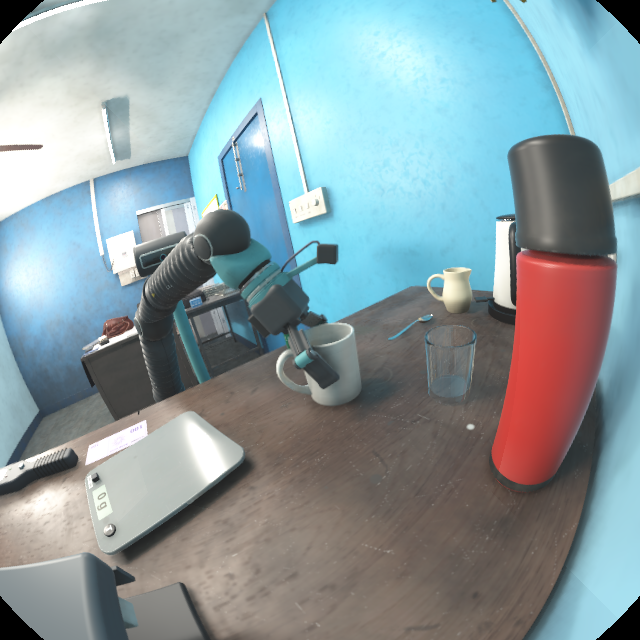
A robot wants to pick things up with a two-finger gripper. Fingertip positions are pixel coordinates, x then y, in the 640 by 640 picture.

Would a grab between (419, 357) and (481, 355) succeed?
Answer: Yes

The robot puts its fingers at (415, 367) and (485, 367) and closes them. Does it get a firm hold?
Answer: Yes

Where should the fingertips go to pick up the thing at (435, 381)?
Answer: [[417, 357], [483, 356]]

